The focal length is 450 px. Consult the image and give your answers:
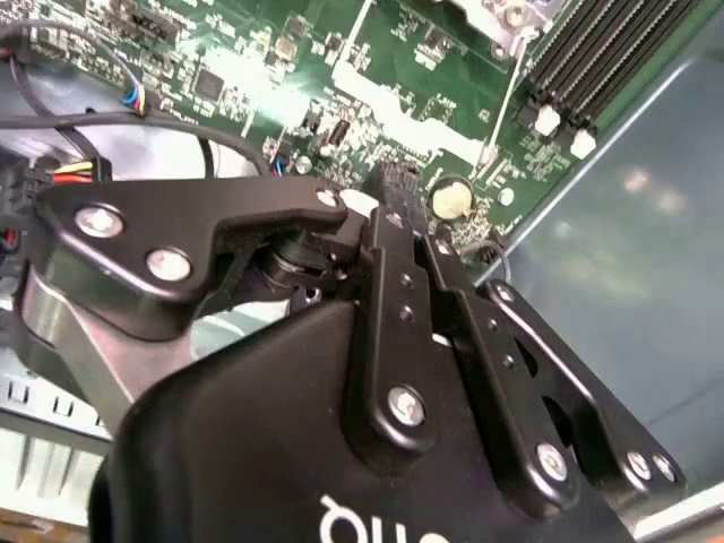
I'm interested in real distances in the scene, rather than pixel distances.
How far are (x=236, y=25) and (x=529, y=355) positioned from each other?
166mm

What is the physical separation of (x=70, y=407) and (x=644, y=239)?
252 mm

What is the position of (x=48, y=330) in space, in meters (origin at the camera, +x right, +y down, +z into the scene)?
(-0.052, 0.010, 0.074)

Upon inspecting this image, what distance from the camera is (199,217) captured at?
86mm

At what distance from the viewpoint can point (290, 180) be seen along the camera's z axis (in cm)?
11.5

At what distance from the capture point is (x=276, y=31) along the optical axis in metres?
0.181

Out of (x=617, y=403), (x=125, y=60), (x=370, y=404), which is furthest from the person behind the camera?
(x=125, y=60)

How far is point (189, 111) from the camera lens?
20.1cm

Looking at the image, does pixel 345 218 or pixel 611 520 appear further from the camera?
pixel 345 218

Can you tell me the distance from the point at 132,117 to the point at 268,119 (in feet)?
0.188

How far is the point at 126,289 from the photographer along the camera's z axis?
0.067 metres

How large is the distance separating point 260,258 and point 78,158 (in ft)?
0.468

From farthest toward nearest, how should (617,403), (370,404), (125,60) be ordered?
(125,60), (617,403), (370,404)

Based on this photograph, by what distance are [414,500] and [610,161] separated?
0.603 feet

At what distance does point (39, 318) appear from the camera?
0.074 m

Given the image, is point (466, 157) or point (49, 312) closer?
point (49, 312)

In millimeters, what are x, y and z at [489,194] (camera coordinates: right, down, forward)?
(65, -38, 223)

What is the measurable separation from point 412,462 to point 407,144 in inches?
6.62

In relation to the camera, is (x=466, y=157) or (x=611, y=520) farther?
(x=466, y=157)

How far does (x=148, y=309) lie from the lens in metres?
0.068

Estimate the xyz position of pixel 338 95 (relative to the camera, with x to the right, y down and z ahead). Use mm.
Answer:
(-9, -76, 196)

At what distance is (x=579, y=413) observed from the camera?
103 mm

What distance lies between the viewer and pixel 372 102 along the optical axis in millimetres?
197
